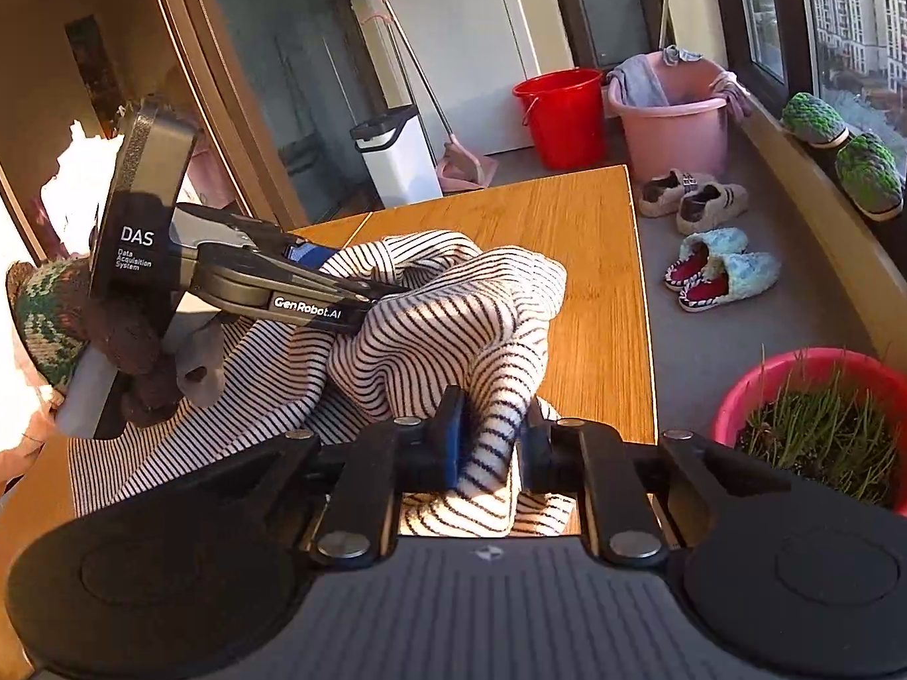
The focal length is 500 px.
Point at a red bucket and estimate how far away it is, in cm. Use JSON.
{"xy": [562, 104], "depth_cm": 163.8}
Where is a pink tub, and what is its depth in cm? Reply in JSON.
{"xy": [684, 137], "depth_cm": 133.5}
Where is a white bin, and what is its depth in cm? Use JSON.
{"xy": [393, 146], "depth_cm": 164.0}
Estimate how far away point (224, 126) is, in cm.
127.9
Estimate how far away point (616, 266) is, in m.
0.32
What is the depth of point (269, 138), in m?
1.39
